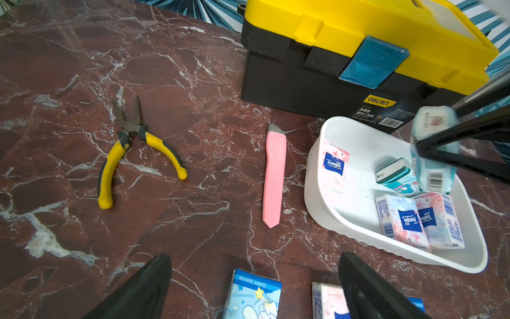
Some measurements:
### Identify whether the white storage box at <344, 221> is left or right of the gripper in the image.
Pretty sure it's right.

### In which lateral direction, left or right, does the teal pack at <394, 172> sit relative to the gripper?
It's right for the teal pack at <394, 172>.

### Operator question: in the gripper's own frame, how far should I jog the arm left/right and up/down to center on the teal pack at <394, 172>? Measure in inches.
Aligning the claw with the teal pack at <394, 172> in the gripper's own frame takes 9.1 inches to the right and 2.5 inches down.

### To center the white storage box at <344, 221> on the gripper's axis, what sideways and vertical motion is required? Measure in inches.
To center the white storage box at <344, 221> on the tool axis, the gripper moves 4.0 inches to the right and 2.4 inches down.

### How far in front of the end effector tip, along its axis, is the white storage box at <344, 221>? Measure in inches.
The white storage box at <344, 221> is 3.4 inches ahead.

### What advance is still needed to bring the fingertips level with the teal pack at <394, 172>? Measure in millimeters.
189 millimeters.

